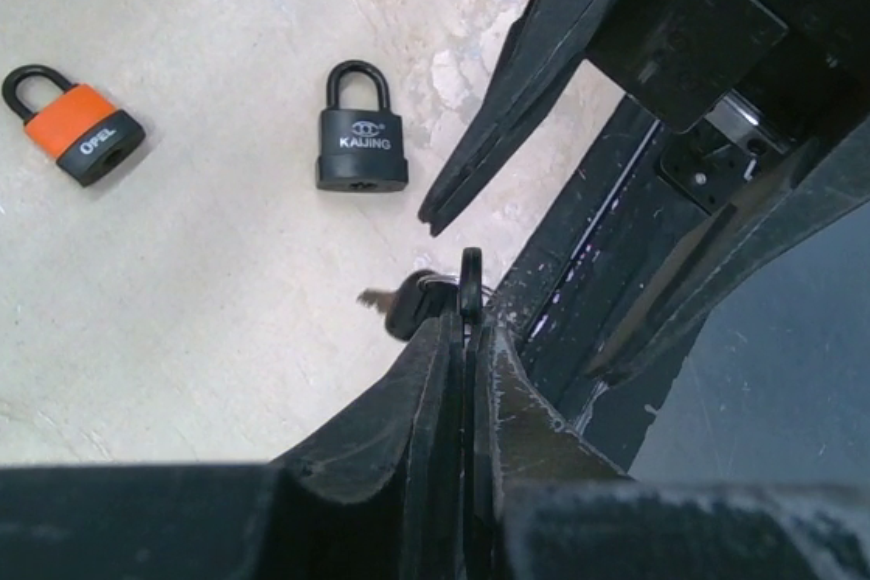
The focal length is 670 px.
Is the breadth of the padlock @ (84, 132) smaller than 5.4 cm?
Yep
